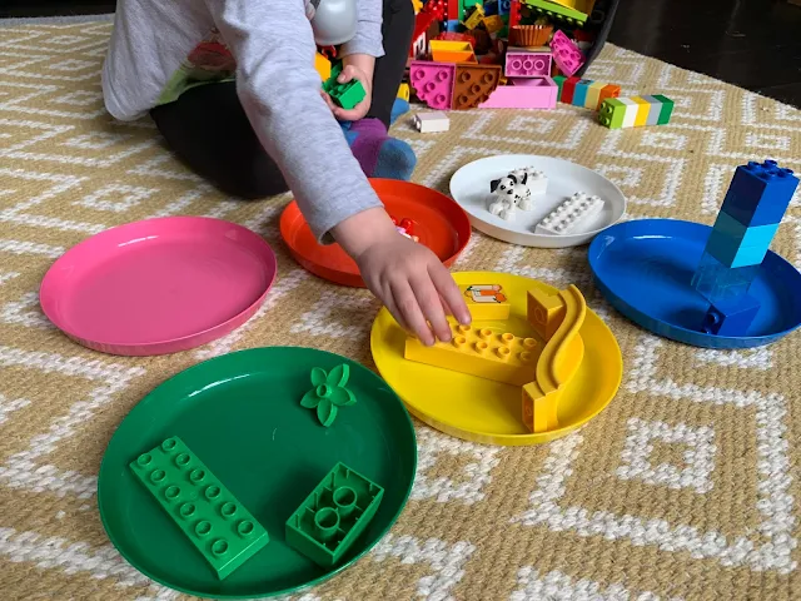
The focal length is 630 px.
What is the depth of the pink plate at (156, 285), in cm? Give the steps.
Opposite edges: (41, 309), (276, 263)
True size ≈ 23.8 cm
Apparent size = √((276 - 41)² + (309 - 263)²) = 239 px
Distance from the camera = focal length · true size / apparent size = 630 · 23.8 / 239 = 62.7 cm
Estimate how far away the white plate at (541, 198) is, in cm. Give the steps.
Opposite edges: (449, 191), (626, 206)
True size ≈ 23.0 cm
Apparent size = √((626 - 449)² + (206 - 191)²) = 178 px
Distance from the camera = focal length · true size / apparent size = 630 · 23.0 / 178 = 81.4 cm
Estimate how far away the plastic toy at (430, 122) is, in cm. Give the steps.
Opposite edges: (414, 122), (450, 120)
True size ≈ 5.7 cm
Apparent size = √((450 - 414)² + (122 - 120)²) = 36 px
Distance from the camera = focal length · true size / apparent size = 630 · 5.7 / 36 = 99.8 cm
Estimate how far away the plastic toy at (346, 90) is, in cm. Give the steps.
Opposite edges: (331, 68), (364, 99)
True size ≈ 6.1 cm
Apparent size = √((364 - 331)² + (99 - 68)²) = 45 px
Distance from the camera = focal length · true size / apparent size = 630 · 6.1 / 45 = 85.4 cm
